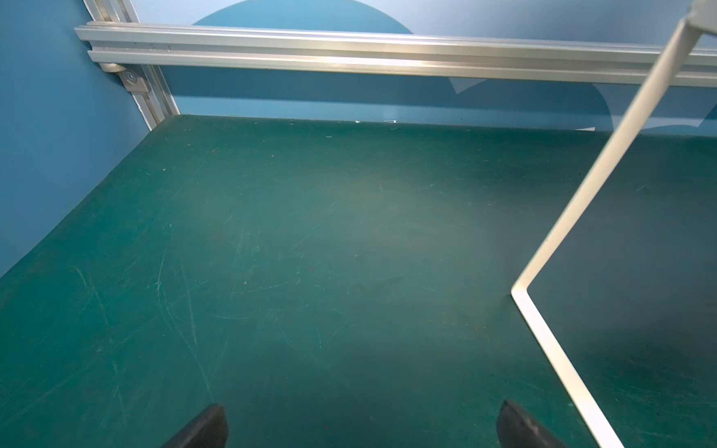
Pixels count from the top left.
The range offset of the point at x=42, y=283 beyond the point at x=379, y=407 is 56 mm.
The camera sees the point at x=40, y=387 at a depth of 154 mm.
The actual distance between the point at x=78, y=331 and the point at x=40, y=387 is close to 33 mm.
The distance from the camera to the point at x=172, y=348 is 171 mm.
The z-distance from the camera to the point at x=81, y=347 is 171 mm.
